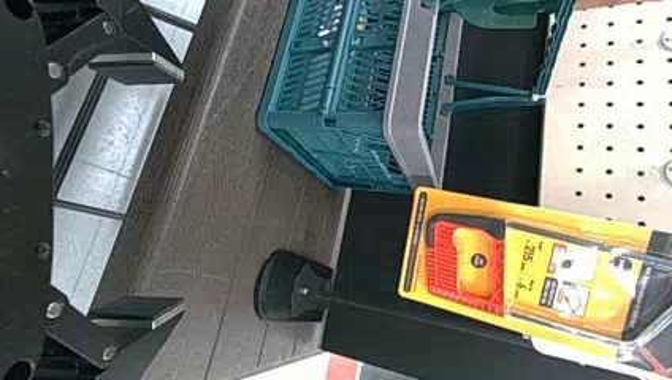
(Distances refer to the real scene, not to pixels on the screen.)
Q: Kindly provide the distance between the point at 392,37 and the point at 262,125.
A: Going straight from the point at 392,37 to the point at 262,125 covers 14.3 cm.
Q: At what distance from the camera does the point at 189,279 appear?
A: The range from the camera to the point at 189,279 is 26.5 cm.
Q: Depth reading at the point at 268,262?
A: The point at 268,262 has a depth from the camera of 35.8 cm.
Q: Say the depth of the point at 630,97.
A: The point at 630,97 sits 41.2 cm from the camera.
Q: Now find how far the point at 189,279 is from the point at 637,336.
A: As the crow flies, the point at 637,336 to the point at 189,279 is 36.6 cm.
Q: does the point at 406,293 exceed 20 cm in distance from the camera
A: yes
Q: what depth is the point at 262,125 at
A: The point at 262,125 is at a depth of 32.2 cm.
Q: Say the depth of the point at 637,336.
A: From the viewpoint of this photo, the point at 637,336 is 28.2 cm away.
